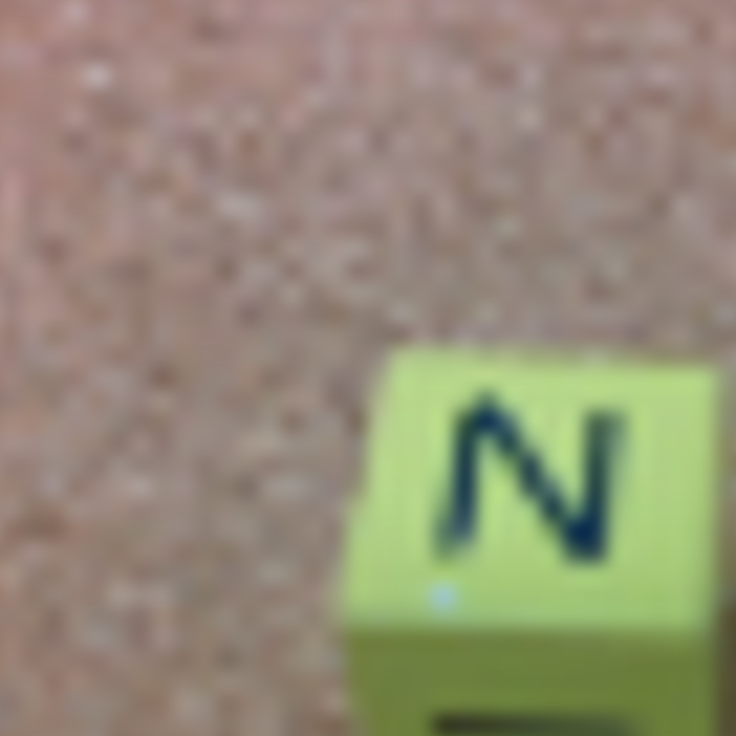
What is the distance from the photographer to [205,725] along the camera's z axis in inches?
9.74

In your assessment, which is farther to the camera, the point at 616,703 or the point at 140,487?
the point at 140,487

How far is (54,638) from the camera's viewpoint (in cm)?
25.9

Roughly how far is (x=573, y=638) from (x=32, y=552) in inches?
3.35

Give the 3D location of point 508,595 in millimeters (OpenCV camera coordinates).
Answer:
(13, 21, 209)

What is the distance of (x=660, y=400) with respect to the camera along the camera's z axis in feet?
0.725

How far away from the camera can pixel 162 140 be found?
0.317 meters

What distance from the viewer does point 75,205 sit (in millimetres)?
310

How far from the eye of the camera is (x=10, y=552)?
0.882 feet

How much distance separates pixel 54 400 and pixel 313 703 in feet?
0.197

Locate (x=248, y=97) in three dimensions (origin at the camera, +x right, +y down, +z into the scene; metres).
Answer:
(-0.016, -0.037, 0.322)

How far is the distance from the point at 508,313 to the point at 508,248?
1.2 centimetres

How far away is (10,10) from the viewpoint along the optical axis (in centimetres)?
34.2

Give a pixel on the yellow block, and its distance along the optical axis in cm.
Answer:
[530,616], 20.7 cm

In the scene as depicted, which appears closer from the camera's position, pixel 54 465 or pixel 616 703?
pixel 616 703

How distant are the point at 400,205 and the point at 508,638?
0.348ft

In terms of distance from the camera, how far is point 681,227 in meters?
0.293

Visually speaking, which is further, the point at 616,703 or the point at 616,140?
the point at 616,140
